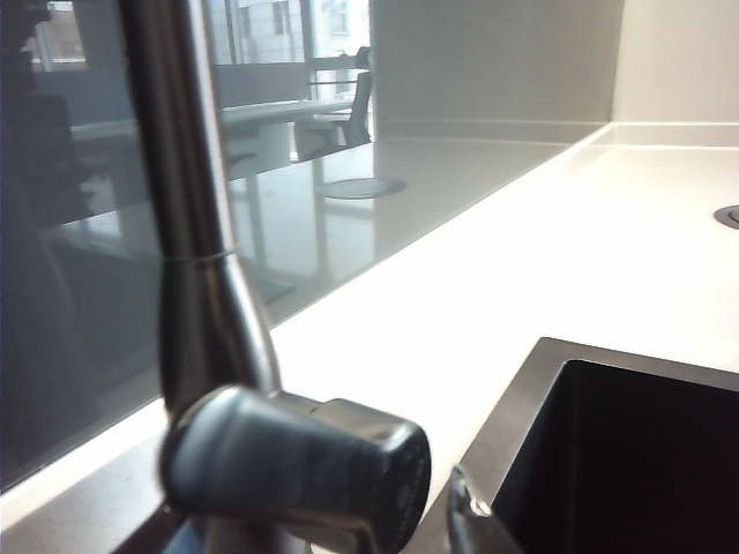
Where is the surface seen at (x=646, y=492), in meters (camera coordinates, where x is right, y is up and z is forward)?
(0.182, -0.146, 0.359)

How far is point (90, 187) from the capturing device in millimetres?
213

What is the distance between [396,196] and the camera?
0.447 m

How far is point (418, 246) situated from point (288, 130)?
190 mm

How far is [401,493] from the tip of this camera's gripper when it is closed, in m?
0.069

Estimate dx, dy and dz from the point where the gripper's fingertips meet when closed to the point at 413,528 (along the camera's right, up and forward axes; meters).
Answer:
(0.020, -0.042, 0.073)

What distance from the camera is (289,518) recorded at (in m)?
0.112

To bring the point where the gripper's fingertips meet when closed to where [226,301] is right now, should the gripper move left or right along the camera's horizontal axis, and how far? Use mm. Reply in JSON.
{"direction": "left", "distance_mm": 41}

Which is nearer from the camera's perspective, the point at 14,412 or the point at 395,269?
the point at 14,412

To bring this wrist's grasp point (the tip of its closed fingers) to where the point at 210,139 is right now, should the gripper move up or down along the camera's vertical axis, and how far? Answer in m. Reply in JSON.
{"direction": "up", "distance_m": 0.080}

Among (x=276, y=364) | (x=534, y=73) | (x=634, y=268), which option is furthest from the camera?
(x=534, y=73)

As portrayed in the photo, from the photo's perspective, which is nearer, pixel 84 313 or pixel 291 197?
pixel 84 313

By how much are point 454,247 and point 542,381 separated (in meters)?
0.201

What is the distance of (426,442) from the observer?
174mm

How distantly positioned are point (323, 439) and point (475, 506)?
4.4cm

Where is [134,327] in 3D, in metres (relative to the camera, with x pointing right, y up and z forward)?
(-0.111, -0.022, 0.240)

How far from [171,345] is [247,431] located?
89mm

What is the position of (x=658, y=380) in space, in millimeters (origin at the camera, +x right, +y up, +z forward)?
(179, -66, 338)

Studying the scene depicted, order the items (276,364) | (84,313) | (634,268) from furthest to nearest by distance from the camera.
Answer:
1. (634,268)
2. (84,313)
3. (276,364)

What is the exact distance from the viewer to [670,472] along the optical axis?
0.347m

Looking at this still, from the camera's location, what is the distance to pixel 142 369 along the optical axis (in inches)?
9.70

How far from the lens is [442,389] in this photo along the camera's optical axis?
1.133ft

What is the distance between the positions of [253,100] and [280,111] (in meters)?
0.023

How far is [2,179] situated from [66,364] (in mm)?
76

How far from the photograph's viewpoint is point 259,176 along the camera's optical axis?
302mm

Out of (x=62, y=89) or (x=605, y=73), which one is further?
(x=605, y=73)

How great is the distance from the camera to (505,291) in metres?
0.493
